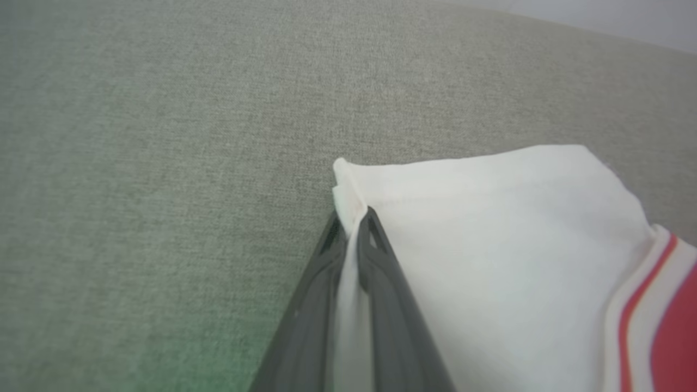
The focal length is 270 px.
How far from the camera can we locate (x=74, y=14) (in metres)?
0.129

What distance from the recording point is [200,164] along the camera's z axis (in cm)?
10.1

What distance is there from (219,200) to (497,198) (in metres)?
0.113

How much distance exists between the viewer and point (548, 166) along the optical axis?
0.405 ft

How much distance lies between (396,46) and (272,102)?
3.03 inches

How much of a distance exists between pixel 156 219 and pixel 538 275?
0.147m

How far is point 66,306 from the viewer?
8.0 centimetres

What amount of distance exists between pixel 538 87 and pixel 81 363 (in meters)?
0.231

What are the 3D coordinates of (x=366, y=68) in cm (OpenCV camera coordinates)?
(0.9, -6.9, 13.1)

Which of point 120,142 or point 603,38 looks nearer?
point 120,142

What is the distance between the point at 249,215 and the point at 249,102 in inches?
2.09

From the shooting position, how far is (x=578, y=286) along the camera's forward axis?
104 mm

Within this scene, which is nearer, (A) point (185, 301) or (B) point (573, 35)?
(A) point (185, 301)

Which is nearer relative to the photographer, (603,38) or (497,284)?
(497,284)

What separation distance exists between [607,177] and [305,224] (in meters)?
0.150

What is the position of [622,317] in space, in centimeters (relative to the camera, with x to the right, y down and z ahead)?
(11.2, 4.5, 10.1)

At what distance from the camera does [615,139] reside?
0.136m

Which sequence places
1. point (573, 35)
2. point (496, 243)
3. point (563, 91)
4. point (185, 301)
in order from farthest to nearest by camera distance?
point (573, 35) > point (563, 91) > point (496, 243) > point (185, 301)

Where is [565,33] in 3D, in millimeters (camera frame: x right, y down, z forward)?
(153, -122, 177)

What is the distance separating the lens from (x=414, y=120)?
0.121m

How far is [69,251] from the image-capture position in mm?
85

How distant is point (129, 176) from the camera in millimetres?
97

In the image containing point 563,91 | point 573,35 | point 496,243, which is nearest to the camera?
point 496,243
